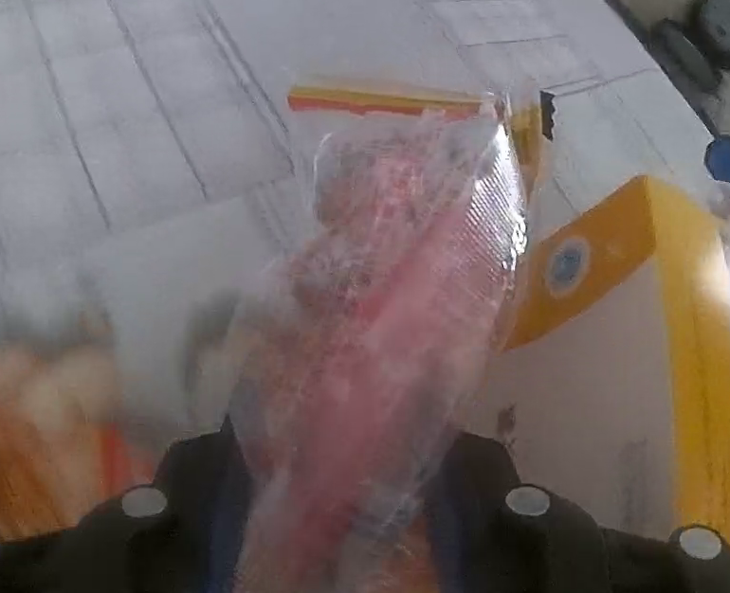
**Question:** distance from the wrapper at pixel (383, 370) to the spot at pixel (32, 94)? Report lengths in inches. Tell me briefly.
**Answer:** About 5.1 in apart.

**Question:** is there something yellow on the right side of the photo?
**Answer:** yes, there is

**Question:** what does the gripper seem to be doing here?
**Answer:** it seems to be picking up or holding a clear plastic bag with something pinkish in it.

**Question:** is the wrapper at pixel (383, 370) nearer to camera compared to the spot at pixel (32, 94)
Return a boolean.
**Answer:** true

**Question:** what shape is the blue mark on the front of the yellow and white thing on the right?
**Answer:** it's a roundish oval.

